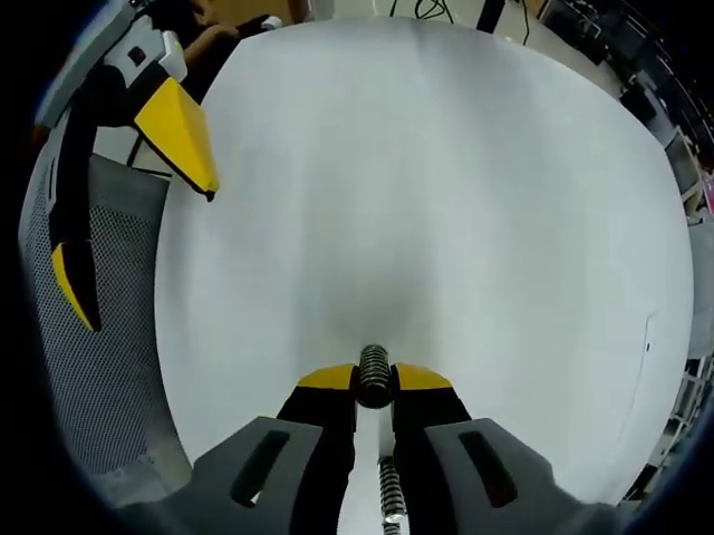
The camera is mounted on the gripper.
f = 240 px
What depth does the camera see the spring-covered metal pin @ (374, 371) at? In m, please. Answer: 0.104 m
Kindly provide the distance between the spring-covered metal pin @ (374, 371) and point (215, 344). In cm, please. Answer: 11.5 cm
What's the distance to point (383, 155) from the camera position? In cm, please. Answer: 15.3 cm
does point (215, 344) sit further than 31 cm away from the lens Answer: no
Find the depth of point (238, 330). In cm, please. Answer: 13.8 cm
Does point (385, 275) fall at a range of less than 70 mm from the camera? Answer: no
